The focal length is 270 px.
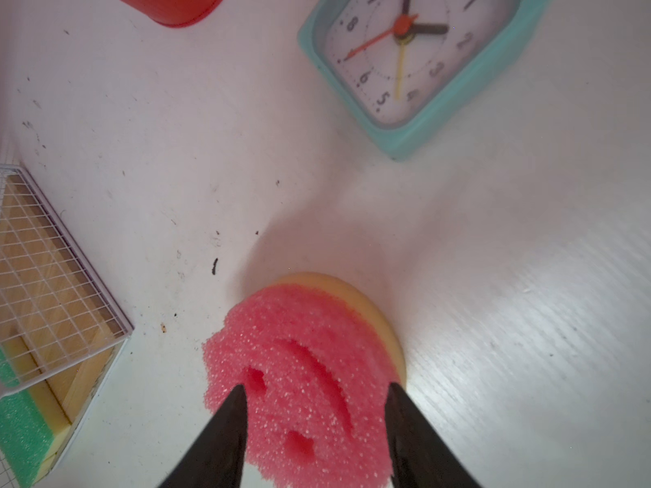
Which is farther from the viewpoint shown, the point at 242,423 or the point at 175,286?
the point at 175,286

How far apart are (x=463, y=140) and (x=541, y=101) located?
0.03 metres

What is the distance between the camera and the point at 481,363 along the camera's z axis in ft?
0.42

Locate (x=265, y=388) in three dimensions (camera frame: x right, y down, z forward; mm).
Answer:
(-30, 66, 133)

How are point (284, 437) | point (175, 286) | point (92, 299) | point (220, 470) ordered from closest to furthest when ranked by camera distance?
point (220, 470), point (284, 437), point (175, 286), point (92, 299)

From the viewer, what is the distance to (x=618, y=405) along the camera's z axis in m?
0.11

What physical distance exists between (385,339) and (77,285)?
265 mm

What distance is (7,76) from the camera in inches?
9.57

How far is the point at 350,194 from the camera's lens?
13.9 centimetres

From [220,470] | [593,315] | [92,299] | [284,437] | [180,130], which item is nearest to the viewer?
[220,470]

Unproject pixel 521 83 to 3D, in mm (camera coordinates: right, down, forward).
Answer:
(74, -57, 107)

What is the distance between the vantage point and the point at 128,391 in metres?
0.25

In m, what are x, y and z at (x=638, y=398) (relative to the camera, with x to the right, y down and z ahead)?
(0.120, 0.055, 0.111)

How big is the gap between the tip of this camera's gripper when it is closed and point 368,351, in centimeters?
3.1

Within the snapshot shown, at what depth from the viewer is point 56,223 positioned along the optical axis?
24.1cm

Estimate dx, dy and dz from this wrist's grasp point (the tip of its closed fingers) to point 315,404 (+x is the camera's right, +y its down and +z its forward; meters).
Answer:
(-0.001, 0.015, 0.026)

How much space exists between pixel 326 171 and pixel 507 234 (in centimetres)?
8.5

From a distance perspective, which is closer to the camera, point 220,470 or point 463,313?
point 220,470

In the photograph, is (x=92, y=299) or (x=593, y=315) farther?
(x=92, y=299)

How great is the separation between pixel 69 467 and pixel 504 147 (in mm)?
563

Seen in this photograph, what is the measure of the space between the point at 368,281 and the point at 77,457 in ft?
1.47

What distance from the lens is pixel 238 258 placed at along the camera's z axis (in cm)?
17.4

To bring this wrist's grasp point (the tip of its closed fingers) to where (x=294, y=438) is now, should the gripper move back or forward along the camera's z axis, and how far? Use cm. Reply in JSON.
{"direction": "forward", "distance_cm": 3.6}

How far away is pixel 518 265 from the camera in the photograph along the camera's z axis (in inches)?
4.62

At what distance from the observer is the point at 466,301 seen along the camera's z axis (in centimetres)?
12.7

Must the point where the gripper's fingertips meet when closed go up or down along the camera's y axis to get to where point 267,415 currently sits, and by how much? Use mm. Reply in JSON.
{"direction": "down", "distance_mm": 28}

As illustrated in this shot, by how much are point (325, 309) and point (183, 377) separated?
0.552 ft
